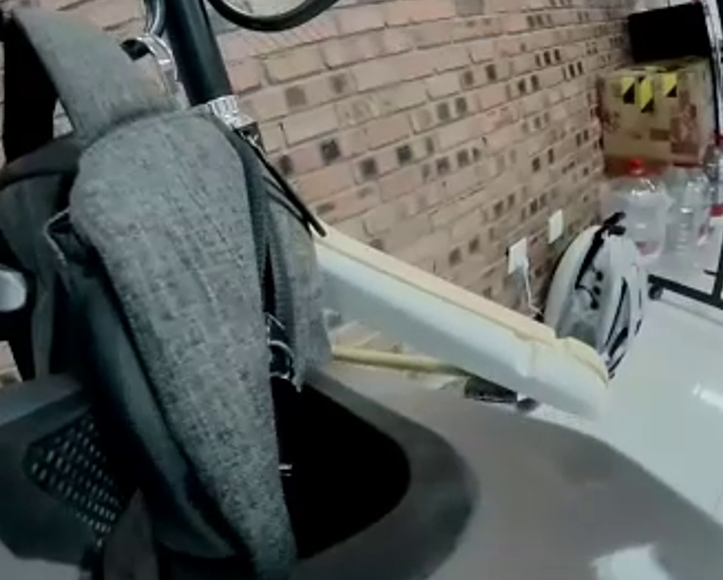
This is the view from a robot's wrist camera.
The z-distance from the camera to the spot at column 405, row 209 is 31.0 inches.
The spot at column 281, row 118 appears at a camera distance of 21.7 inches.
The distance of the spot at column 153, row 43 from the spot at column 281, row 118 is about 18.3 inches.
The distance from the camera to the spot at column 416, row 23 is 25.0 inches.
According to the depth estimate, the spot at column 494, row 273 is 41.9 inches from the camera.
